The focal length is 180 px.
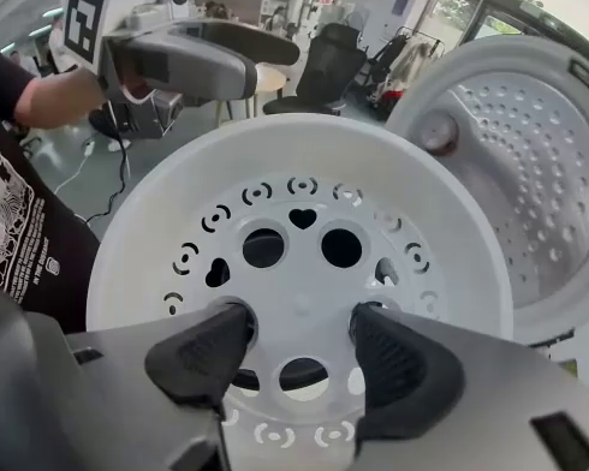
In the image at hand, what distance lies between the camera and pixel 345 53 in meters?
1.09

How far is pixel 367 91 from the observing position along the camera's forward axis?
10.570 feet

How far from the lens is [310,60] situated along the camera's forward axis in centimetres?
132.7

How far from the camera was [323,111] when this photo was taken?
150.2 centimetres

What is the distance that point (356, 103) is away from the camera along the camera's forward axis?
330.1 cm
